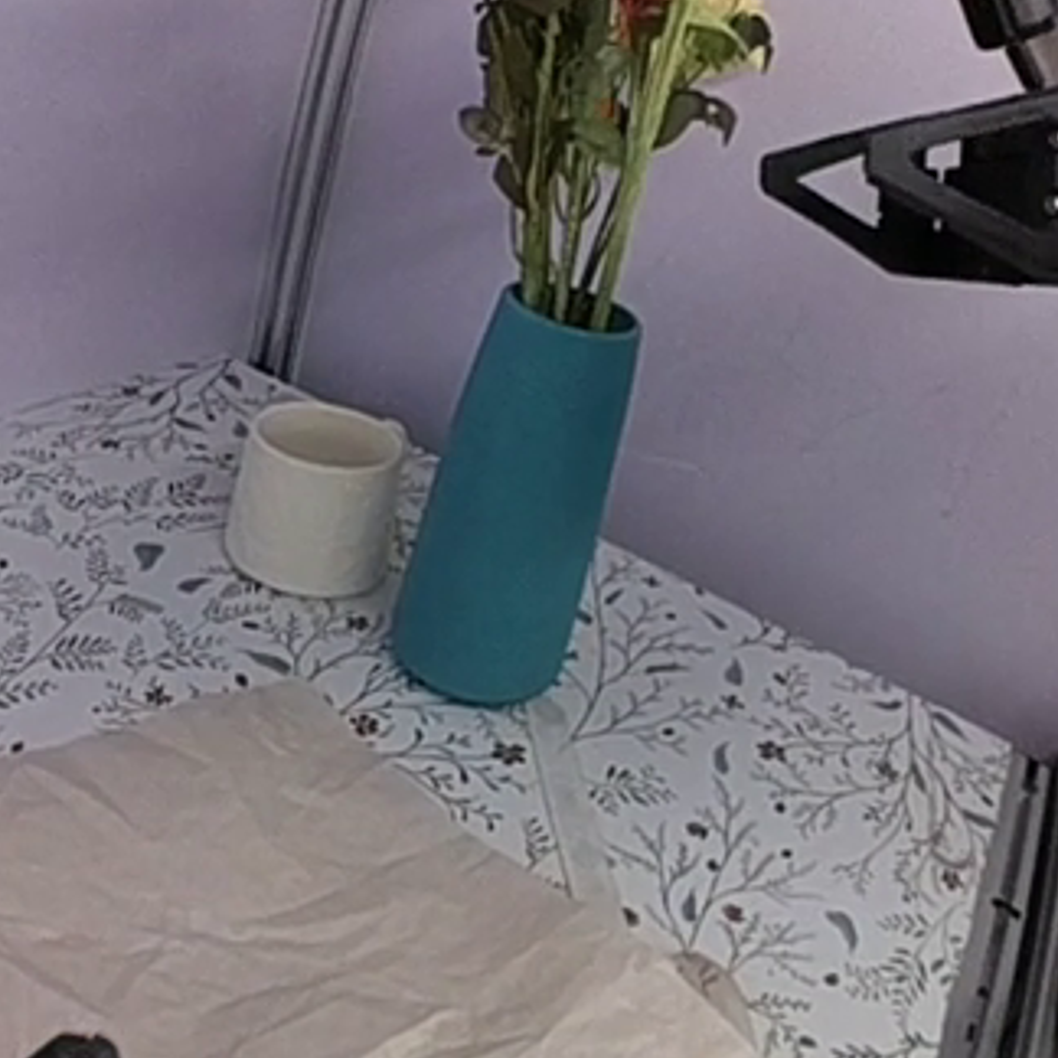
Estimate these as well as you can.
Question: To get the vase sliding toward the cream mug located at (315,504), which side of it do I hit, right or left, camera view?
Answer: Right.

Question: From the camera's view, is it untrue that the cream mug is not to the right of the vase?
Answer: No.

